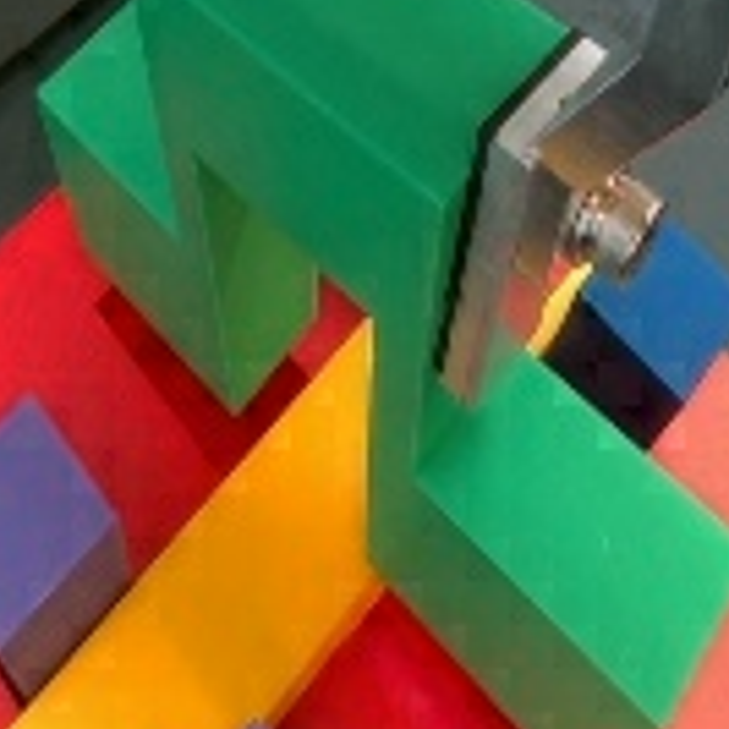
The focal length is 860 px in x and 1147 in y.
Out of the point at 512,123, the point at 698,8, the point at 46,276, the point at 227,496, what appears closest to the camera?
the point at 698,8

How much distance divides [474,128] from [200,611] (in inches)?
4.37

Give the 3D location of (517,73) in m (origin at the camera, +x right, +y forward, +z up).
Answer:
(0.021, 0.124, 0.031)

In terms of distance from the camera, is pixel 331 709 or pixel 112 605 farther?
pixel 331 709

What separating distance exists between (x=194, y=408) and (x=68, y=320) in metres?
0.049

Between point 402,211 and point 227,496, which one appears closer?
point 402,211

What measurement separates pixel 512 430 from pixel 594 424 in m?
0.015

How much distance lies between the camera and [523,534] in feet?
0.519

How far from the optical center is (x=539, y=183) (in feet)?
0.363

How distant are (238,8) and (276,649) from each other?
10.9 centimetres

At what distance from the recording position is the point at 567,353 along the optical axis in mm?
220

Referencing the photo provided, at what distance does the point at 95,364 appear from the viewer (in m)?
0.241

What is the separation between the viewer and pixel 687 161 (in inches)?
14.56

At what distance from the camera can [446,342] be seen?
0.139 m

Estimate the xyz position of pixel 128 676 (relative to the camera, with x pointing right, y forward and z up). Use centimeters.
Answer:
(-5.2, 18.4, -5.2)

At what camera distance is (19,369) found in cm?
23.7

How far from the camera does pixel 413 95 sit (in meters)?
0.122

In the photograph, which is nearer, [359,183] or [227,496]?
[359,183]

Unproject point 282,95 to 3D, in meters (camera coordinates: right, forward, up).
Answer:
(-0.012, 0.125, 0.030)

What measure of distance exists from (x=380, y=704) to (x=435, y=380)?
96mm

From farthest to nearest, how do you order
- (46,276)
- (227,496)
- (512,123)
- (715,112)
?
(715,112), (46,276), (227,496), (512,123)

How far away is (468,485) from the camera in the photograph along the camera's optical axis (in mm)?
162

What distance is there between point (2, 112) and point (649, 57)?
0.988 ft
